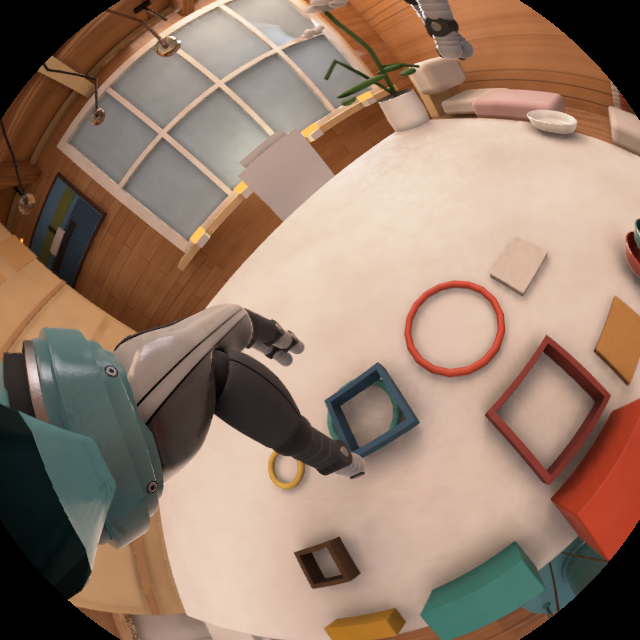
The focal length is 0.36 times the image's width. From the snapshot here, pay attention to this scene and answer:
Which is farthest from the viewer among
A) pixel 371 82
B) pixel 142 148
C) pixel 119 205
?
pixel 119 205

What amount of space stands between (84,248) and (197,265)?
47.58 inches

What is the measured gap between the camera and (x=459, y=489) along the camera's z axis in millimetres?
136

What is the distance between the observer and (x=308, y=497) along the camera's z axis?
215 millimetres

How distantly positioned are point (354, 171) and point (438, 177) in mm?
342

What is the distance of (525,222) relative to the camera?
20.6 cm

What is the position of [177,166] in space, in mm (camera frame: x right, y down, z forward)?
(-1133, -1221, 1264)

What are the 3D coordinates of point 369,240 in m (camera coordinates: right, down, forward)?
(0.090, -0.144, 0.389)

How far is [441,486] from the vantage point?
0.485 ft

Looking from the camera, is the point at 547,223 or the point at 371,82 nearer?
the point at 547,223

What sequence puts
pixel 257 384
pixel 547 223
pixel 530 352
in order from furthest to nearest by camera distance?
pixel 547 223
pixel 530 352
pixel 257 384

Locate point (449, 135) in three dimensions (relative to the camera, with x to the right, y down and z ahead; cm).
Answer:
(37.4, -53.3, 42.6)

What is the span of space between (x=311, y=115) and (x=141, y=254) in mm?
1964

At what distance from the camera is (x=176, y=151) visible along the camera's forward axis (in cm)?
118.7

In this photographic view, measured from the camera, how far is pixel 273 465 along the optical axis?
26.2cm

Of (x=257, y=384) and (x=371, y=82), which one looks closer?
(x=257, y=384)

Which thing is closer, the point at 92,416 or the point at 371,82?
the point at 92,416

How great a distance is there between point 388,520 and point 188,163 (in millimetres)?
2149

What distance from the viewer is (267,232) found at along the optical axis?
2.001 metres

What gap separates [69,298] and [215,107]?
1.795 m

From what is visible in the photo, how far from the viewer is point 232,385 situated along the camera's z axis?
76mm

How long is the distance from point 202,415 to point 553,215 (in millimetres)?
429

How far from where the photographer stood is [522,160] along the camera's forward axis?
239 mm
